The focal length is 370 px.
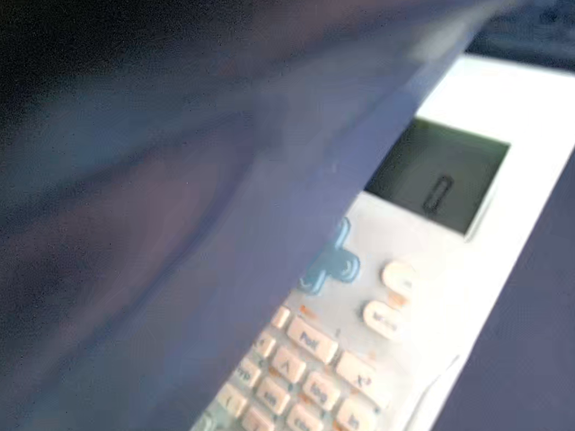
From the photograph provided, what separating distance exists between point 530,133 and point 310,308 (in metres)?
0.07

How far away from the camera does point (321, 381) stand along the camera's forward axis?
0.303ft

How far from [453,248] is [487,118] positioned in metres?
0.03

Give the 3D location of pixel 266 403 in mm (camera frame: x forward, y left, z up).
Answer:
(97, 5, -48)

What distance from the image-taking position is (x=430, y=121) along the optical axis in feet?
0.34

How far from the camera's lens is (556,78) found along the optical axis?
93 millimetres

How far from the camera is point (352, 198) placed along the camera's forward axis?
0.10m

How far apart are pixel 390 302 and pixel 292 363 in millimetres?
31

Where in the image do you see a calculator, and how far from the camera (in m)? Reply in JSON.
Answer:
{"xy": [435, 238], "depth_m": 0.092}

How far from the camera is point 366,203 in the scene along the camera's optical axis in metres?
0.10

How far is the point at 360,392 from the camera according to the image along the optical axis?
8.7 centimetres

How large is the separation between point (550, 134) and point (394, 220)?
4.2 centimetres

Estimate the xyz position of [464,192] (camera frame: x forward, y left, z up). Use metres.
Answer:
(0.093, -0.045, 0.005)

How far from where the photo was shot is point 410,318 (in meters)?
0.09

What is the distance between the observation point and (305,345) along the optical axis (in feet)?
0.32
